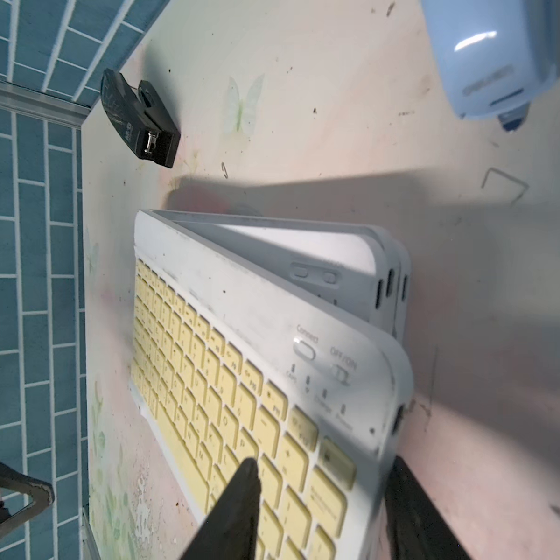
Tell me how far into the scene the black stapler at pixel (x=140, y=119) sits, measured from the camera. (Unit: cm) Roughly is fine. about 25 centimeters
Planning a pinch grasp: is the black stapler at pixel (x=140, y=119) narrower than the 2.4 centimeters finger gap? nope
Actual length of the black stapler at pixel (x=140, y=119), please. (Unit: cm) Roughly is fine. about 10 centimeters
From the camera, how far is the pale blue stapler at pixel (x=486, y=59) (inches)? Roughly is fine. about 3 inches
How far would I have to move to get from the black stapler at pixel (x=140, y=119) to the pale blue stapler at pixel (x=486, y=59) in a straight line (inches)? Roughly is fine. about 10 inches
